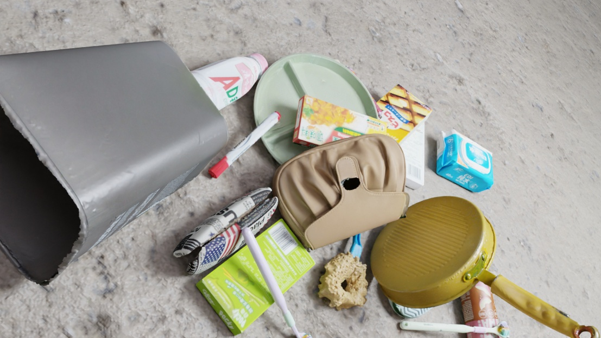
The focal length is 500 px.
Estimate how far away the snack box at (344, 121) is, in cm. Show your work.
Endpoints: (297, 111), (386, 133)
Actual size ~ 15.1 cm
Apparent size = sqrt((386 - 297)**2 + (133 - 111)**2) = 92 px
Depth = focal length * actual size / apparent size = 500 * 15.1 / 92 = 82.1 cm
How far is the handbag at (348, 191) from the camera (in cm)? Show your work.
Endpoints: (278, 209), (405, 164)
Actual size ~ 20.1 cm
Apparent size = sqrt((405 - 278)**2 + (209 - 164)**2) = 135 px
Depth = focal length * actual size / apparent size = 500 * 20.1 / 135 = 74.4 cm
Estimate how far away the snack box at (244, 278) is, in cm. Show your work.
Endpoints: (214, 310), (299, 242)
Actual size ~ 14.9 cm
Apparent size = sqrt((299 - 214)**2 + (310 - 242)**2) = 109 px
Depth = focal length * actual size / apparent size = 500 * 14.9 / 109 = 68.3 cm
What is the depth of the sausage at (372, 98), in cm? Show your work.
Endpoints: (349, 67), (381, 117)
Actual size ~ 11.1 cm
Apparent size = sqrt((381 - 349)**2 + (117 - 67)**2) = 59 px
Depth = focal length * actual size / apparent size = 500 * 11.1 / 59 = 94.1 cm
